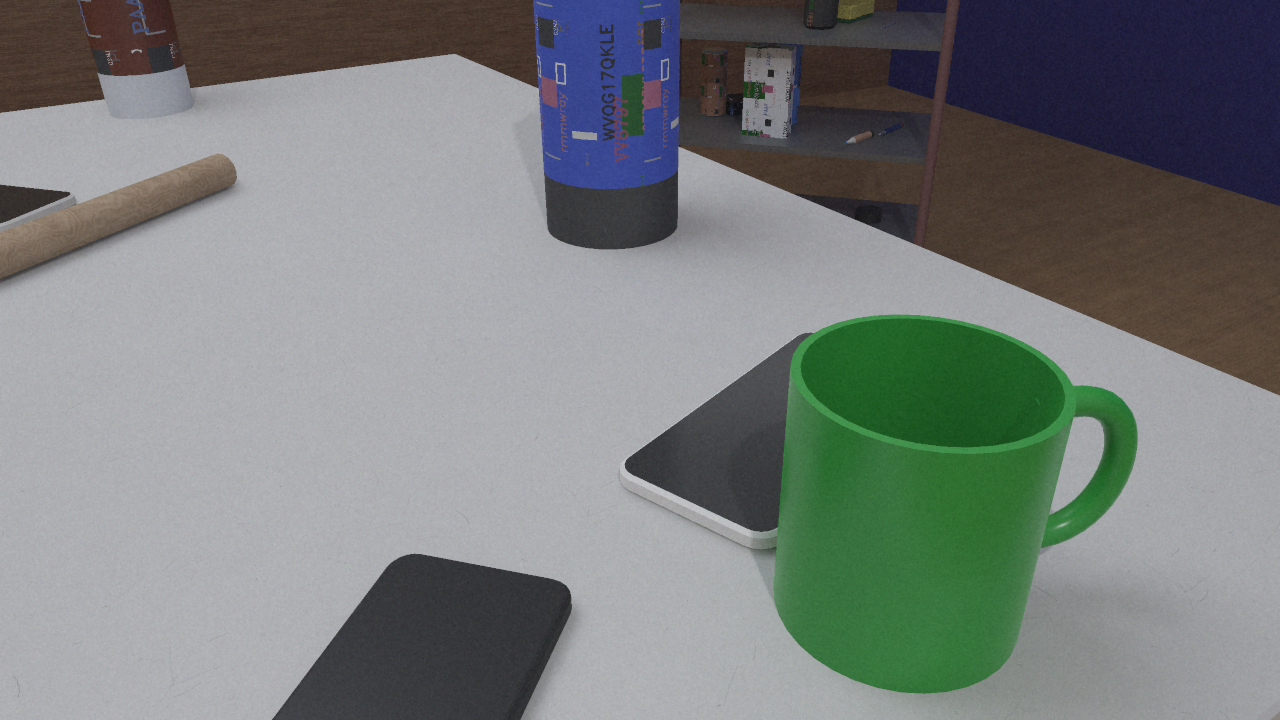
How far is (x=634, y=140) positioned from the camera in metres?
0.571

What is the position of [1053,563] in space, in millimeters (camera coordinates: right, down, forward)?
(149, 73, 342)

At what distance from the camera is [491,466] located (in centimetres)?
39.8

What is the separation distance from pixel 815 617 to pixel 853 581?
25mm

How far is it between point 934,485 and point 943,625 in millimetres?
51

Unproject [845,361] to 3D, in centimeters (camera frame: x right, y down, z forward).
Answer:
(6.9, 0.1, 31.9)

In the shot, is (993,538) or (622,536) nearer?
(993,538)

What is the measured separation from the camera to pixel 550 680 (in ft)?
0.974

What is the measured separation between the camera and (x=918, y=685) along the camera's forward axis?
0.949ft

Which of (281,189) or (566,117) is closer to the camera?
(566,117)

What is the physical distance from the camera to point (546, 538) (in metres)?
0.357

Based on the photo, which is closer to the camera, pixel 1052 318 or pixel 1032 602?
pixel 1032 602

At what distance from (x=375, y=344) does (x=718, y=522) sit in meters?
0.229

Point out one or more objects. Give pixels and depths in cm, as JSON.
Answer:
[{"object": "mug", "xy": [924, 520], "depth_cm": 25.9}]

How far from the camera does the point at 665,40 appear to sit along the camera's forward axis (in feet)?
1.825

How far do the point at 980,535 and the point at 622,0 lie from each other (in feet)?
1.251

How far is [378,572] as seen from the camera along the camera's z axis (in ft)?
1.119

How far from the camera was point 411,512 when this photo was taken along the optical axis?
0.371m
